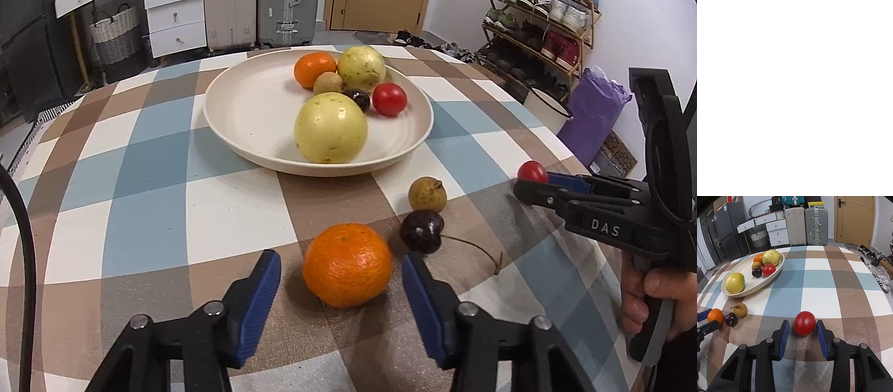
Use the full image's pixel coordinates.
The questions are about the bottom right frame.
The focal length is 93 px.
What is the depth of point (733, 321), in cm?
14.4
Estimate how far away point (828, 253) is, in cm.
30.9
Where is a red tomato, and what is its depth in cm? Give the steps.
Location: (804, 323)
Endpoints: (796, 333), (812, 313)
Span in pixels = √((812 − 796)² + (333 − 313)²) = 26 px
True span ≈ 3.6 cm
Depth = focal length × true span / span in pixels = 93 × 3.6 / 26 = 12.9 cm
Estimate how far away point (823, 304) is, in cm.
17.2
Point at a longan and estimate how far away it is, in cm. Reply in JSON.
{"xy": [740, 310], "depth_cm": 15.0}
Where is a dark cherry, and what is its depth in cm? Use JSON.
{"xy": [731, 319], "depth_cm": 14.1}
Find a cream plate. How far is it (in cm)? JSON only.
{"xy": [748, 289], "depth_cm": 16.9}
